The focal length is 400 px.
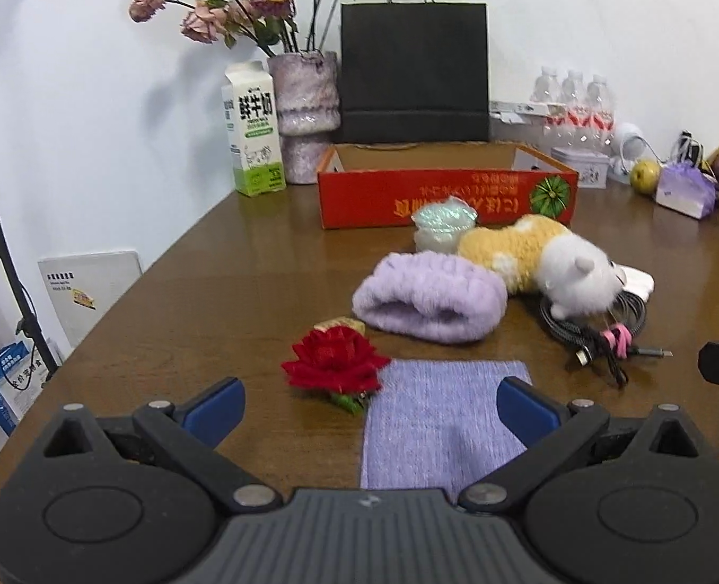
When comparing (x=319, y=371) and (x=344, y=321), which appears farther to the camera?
(x=344, y=321)

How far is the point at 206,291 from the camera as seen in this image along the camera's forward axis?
1.187 ft

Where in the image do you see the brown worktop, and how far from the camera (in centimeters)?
[204,290], 36.5 centimeters

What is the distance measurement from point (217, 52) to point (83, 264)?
691 mm

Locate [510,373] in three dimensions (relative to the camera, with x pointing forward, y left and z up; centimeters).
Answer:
(22.9, -9.3, -5.1)

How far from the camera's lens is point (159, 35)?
25.57 inches

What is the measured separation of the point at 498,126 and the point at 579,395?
56.8 centimetres

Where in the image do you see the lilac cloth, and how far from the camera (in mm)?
[437,423], 207 mm

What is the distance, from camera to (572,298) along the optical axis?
0.246 metres

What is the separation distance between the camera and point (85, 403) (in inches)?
8.86

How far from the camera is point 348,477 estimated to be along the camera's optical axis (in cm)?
18.1

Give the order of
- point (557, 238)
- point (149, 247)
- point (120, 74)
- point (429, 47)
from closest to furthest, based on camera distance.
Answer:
point (557, 238), point (429, 47), point (120, 74), point (149, 247)

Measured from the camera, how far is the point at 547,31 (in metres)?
0.614

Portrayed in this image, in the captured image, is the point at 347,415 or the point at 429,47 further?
the point at 429,47

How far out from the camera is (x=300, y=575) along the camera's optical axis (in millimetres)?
42

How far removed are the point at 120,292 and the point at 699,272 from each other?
4.058 ft

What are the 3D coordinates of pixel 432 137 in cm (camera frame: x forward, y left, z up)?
(64.2, -12.5, 26.8)

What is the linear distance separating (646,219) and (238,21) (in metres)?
0.739

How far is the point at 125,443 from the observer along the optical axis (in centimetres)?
8.3
